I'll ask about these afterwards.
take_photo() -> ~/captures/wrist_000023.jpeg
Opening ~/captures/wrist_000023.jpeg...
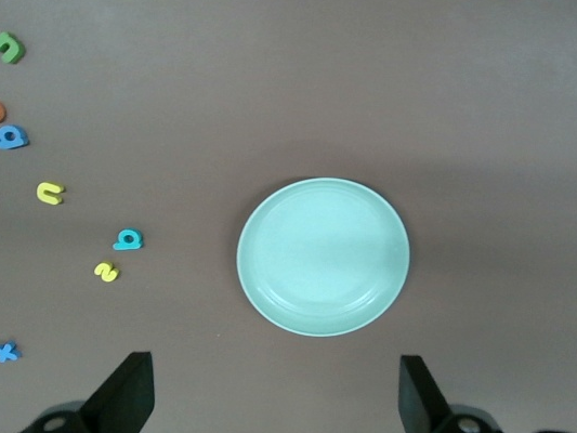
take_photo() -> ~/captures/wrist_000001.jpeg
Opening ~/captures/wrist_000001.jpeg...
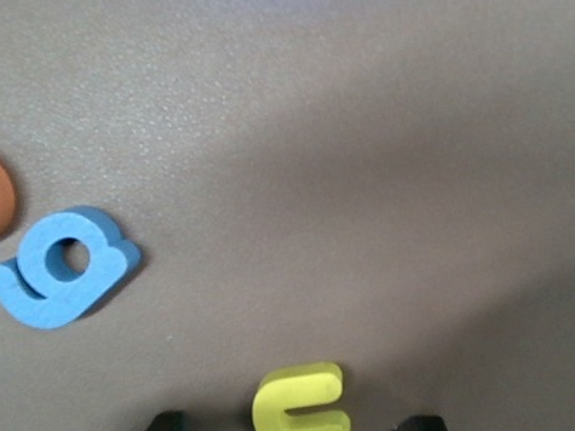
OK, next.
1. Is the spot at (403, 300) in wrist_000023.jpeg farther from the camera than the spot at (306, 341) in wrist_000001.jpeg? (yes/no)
yes
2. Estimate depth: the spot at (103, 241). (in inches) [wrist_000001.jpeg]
5 inches
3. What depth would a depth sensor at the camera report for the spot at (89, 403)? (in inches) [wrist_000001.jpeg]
6 inches
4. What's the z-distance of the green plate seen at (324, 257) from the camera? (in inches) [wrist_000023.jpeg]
20 inches
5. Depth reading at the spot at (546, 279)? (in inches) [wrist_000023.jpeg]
20 inches
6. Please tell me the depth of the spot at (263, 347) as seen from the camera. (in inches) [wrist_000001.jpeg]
6 inches
